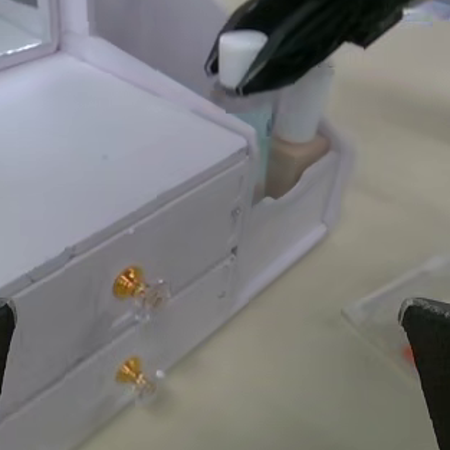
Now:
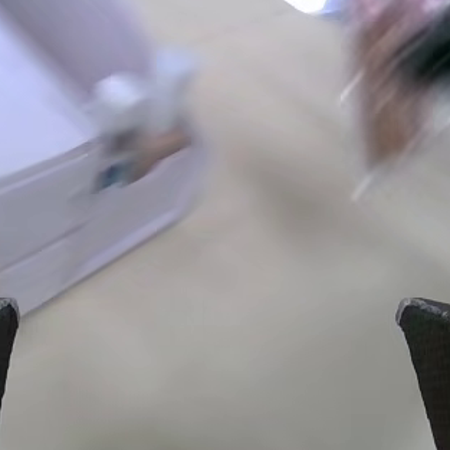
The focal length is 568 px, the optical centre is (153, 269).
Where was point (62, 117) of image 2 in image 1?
[210, 129]
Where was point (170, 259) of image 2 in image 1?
[331, 273]
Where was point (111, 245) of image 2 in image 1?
[269, 265]
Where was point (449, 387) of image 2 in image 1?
on the gripper
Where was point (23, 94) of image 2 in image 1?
[168, 117]
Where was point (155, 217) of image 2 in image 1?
[308, 232]
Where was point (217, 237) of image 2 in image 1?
[376, 244]
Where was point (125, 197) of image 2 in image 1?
[278, 211]
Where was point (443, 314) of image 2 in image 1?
on the gripper
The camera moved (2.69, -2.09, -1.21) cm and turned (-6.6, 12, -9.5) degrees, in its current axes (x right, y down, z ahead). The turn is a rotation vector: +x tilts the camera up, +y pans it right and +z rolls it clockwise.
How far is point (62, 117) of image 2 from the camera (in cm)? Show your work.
Match in image 1: (210, 129)
Lens distortion: small
Without the rotation = (210, 129) rotated by (6.6, -12, 9.5) degrees = (120, 60)
Parallax in x = 120 − 62 = 58 px
Pixels from centre = 120 − 153 = -33 px
Depth = (focal length × move right − pixels from centre × move ahead) / parallax = (568 × 2.69 − (-33) × (-1.21)) / 58 = (1527.92 − 39.93) / 58 = 1487.99 / 58 = 25.7 cm
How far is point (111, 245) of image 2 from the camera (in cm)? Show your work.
Match in image 1: (269, 265)
Lens distortion: small
Without the rotation = (269, 265) rotated by (6.6, -12, 9.5) degrees = (154, 209)
Parallax in x = 154 − 111 = 43 px
Pixels from centre = 154 − 153 = 1 px
Depth = (focal length × move right − pixels from centre × move ahead) / parallax = (568 × 2.69 − 1 × (-1.21)) / 43 = (1527.92 − (-1.21)) / 43 = 1529.13 / 43 = 35.6 cm
